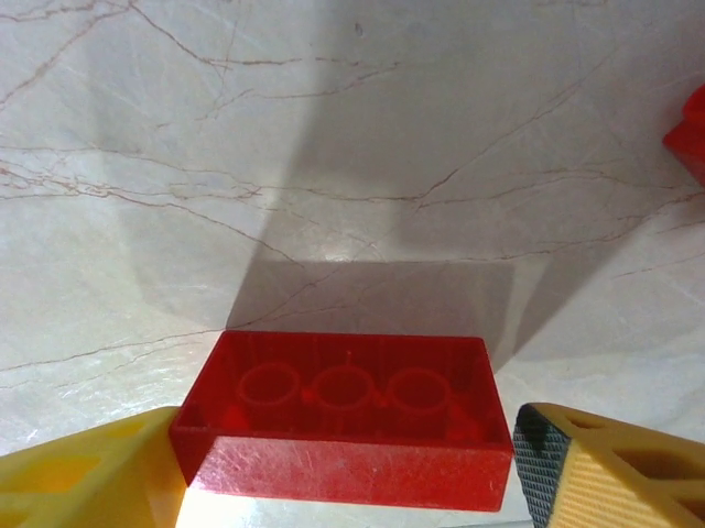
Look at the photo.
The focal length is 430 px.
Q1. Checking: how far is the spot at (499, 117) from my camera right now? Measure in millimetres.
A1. 79 mm

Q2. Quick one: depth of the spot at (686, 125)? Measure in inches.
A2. 2.9 in

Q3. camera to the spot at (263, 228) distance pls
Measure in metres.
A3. 0.094 m

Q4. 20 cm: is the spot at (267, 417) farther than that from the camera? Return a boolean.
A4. false

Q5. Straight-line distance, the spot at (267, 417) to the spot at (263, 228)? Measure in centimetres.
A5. 3.9 cm

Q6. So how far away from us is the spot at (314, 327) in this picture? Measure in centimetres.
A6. 10.5 cm

